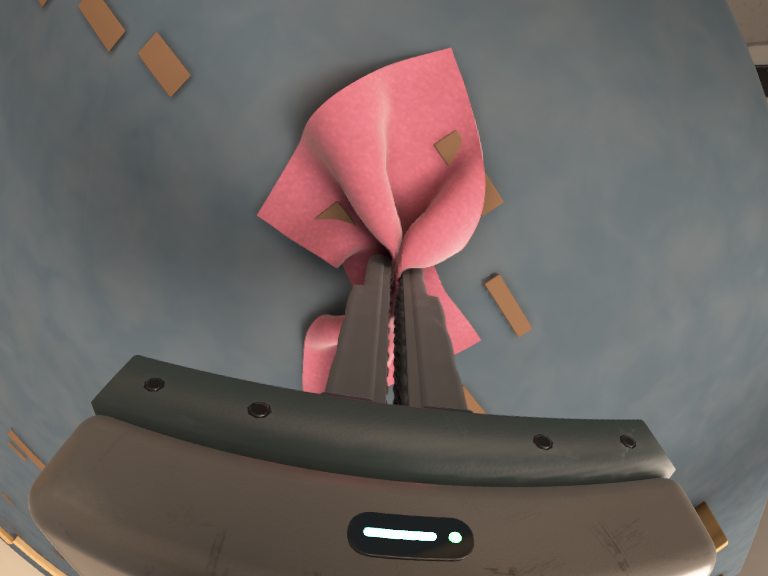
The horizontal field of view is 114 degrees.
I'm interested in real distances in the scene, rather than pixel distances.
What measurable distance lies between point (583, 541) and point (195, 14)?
0.25m

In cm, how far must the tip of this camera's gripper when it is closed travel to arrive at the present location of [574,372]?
14.0

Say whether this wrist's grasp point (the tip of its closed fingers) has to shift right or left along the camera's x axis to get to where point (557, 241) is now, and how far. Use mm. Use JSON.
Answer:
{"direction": "right", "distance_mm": 92}

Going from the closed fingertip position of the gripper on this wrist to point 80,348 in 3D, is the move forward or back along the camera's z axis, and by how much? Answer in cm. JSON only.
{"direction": "forward", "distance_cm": 3.2}

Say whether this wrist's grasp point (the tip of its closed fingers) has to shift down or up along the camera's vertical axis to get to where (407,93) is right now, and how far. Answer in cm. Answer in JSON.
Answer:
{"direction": "up", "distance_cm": 8.8}

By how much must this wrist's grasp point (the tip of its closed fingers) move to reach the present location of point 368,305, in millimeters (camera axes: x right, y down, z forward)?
(-10, 12, -65)

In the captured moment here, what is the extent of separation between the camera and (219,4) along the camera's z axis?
151mm

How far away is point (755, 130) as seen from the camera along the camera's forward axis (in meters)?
0.16

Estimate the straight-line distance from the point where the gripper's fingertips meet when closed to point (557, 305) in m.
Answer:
0.10

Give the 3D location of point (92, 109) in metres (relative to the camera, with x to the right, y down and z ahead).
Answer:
(-0.179, -0.110, 0.170)

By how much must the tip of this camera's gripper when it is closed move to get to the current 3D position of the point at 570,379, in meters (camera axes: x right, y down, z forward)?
(0.122, 0.068, 0.027)

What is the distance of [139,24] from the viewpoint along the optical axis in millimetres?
152

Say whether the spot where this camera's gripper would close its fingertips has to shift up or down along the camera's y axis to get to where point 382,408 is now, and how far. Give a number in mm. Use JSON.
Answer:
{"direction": "down", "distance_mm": 30}

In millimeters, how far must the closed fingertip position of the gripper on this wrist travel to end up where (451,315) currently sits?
41

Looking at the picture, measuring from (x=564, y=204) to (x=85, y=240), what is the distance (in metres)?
0.30

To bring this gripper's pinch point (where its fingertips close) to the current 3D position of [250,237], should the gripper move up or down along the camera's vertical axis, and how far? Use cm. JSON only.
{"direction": "up", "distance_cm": 2.2}

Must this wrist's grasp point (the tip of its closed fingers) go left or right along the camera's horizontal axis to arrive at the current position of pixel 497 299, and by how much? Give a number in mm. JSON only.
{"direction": "right", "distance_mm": 59}

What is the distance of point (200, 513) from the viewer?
0.148 feet

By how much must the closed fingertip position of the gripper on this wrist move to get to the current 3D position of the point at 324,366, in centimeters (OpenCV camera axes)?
(-4.1, 5.4, 2.4)

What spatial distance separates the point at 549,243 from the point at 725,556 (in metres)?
0.90
